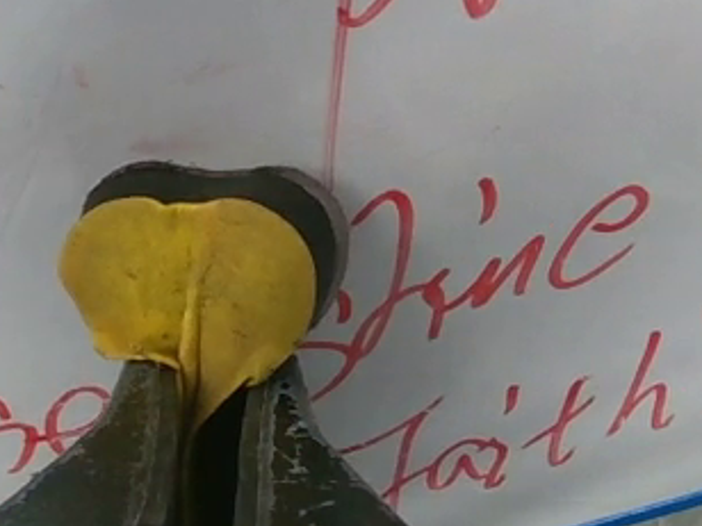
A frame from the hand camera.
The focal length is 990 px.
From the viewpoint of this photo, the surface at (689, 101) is 5.8 inches away.
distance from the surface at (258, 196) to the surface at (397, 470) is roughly 3.6 inches
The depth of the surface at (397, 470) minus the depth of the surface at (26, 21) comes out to 3.2 inches.
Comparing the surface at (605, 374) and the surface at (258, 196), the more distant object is the surface at (605, 374).
